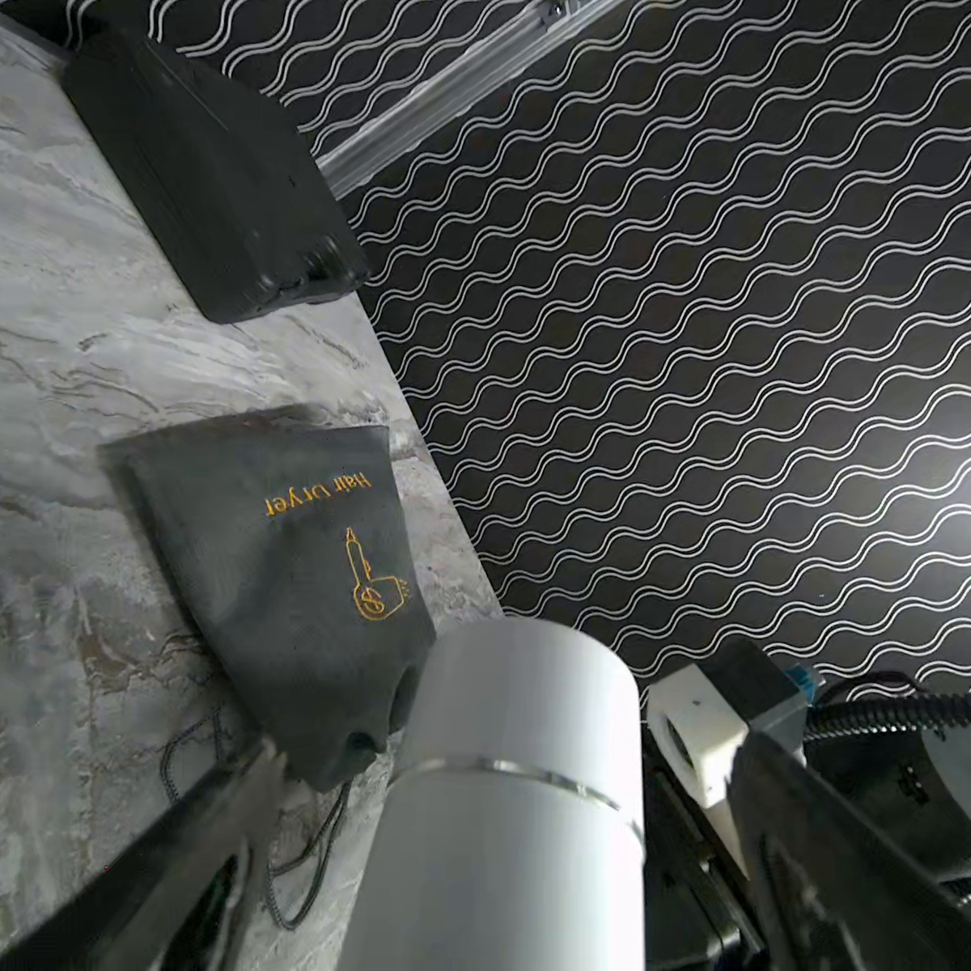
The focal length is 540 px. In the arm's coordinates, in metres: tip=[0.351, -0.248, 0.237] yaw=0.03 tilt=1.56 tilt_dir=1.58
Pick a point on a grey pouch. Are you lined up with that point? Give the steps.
Grey pouch: at (291, 572)
Where the gripper would land if lowered straight down: left of the picture
Error right in the picture ≈ 0.044 m
Error up in the picture ≈ 0.203 m
Picture right, in the arm's axes = (cos(yaw), sin(yaw)) = (cos(0.03), sin(0.03)) = (1.000, 0.030)
Picture up, in the arm's axes = (-sin(yaw), cos(yaw)) = (-0.030, 1.000)
Move = error right × picture right + error up × picture up = 0.044 × (1.000, 0.030) + 0.203 × (-0.030, 1.000) = (0.038, 0.204) m
Target = tip + move = (0.351, -0.248) + (0.038, 0.204) = (0.389, -0.044) m
Distance to move = √(0.038² + 0.204²) = 0.208 m
Lined up (within 0.02 m)? 0.208 ≥ 0.02, so no
